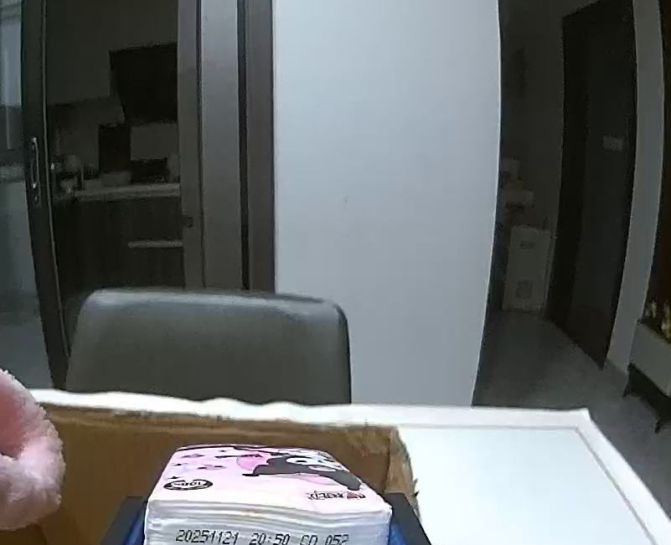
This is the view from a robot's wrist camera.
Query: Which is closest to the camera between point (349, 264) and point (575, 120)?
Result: Point (349, 264)
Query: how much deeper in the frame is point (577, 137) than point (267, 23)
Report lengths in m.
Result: ~1.79 metres
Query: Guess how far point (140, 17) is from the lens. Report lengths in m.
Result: ~3.07 metres
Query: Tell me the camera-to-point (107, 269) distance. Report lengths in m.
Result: ~3.27 metres
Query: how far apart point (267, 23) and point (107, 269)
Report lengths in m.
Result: ~2.52 metres
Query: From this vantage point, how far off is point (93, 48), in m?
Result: ~3.12 metres
